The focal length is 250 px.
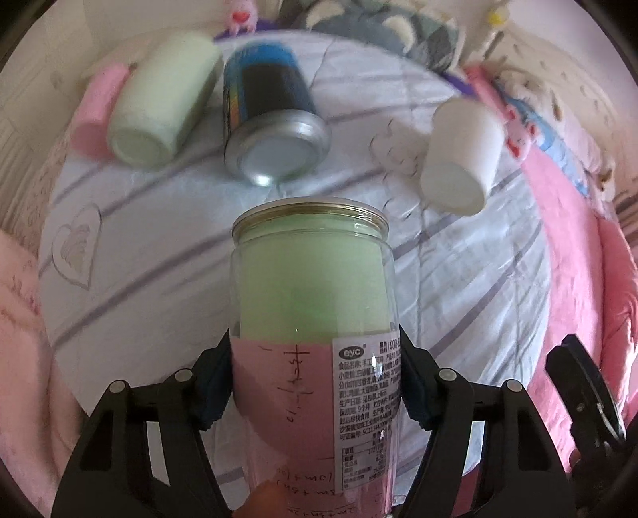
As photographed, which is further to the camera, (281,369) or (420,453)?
(420,453)

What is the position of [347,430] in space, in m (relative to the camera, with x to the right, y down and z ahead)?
(0.009, 0.055, 0.065)

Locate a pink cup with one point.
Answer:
[95, 111]

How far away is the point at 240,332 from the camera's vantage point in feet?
0.267

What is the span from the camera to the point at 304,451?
6.2 centimetres

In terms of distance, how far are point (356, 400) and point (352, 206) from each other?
0.065 m

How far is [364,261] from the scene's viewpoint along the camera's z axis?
0.083 m

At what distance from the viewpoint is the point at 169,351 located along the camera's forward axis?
0.368 feet

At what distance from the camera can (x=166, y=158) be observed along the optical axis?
0.139 metres

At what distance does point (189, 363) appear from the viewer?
113 mm

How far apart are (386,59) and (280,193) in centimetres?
29.9

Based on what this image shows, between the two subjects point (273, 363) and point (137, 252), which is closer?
point (273, 363)

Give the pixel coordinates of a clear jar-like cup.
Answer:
(315,315)

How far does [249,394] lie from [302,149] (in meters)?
0.124

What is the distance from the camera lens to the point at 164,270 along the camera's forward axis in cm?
12.6

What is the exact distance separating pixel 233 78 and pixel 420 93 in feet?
0.759

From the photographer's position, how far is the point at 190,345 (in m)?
0.116

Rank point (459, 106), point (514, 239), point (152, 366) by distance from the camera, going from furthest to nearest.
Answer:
point (514, 239) > point (459, 106) > point (152, 366)

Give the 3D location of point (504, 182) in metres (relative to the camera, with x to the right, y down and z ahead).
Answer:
(0.210, -0.087, 0.210)
